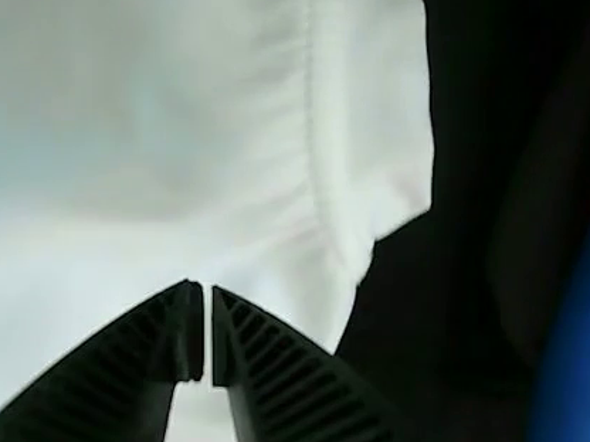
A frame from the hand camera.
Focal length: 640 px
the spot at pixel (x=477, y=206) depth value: 18 cm
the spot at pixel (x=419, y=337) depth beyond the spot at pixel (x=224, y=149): 3 cm
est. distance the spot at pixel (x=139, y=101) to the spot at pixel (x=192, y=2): 3 cm
